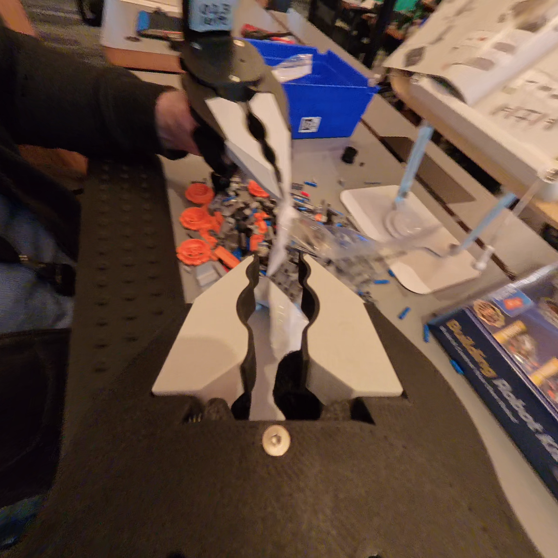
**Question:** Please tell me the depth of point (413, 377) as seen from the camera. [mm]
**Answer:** ~66 mm

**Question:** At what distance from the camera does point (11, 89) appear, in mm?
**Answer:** ~267 mm

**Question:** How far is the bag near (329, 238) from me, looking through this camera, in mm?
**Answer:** ~225 mm

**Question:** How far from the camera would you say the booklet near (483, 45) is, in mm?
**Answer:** ~245 mm

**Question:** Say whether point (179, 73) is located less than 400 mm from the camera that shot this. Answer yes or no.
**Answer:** no

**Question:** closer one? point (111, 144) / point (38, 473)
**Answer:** point (38, 473)

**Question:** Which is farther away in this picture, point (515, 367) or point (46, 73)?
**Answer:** point (46, 73)

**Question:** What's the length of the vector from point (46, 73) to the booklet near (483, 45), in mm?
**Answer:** ~483 mm

